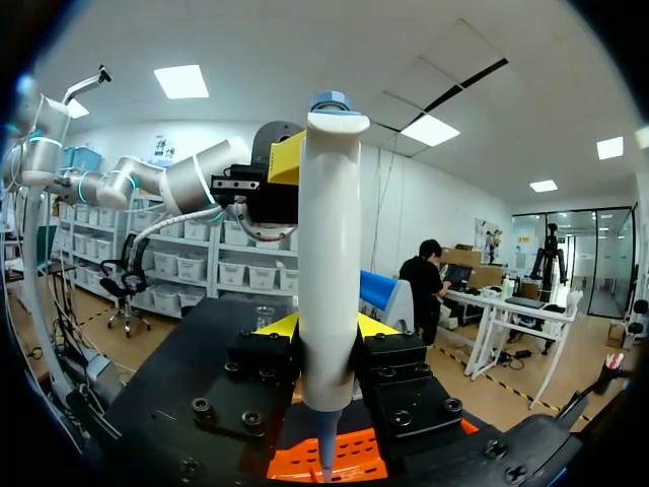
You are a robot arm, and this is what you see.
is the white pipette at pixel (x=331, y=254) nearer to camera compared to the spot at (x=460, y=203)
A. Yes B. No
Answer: A
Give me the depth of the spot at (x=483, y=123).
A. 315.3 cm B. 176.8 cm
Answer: B
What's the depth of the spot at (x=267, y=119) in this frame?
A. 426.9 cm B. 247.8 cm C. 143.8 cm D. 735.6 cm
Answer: B
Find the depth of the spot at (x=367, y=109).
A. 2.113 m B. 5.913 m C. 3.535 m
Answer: A
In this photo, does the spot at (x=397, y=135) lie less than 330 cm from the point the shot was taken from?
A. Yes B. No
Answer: A
